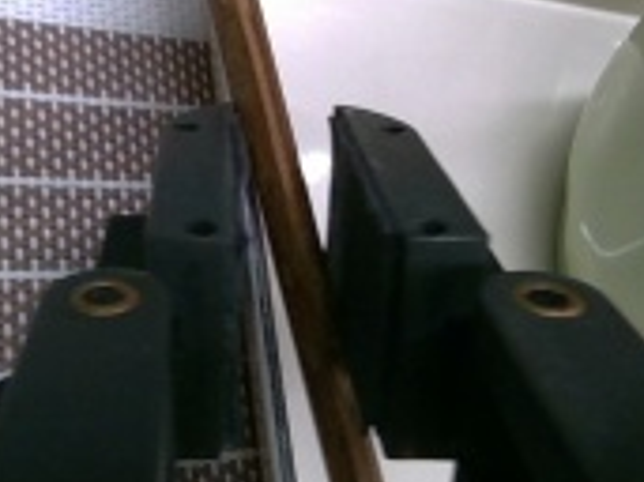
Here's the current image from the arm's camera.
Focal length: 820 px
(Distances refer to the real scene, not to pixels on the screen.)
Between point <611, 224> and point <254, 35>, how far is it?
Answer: 6.0 cm
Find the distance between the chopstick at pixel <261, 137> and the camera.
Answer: 9.9 cm
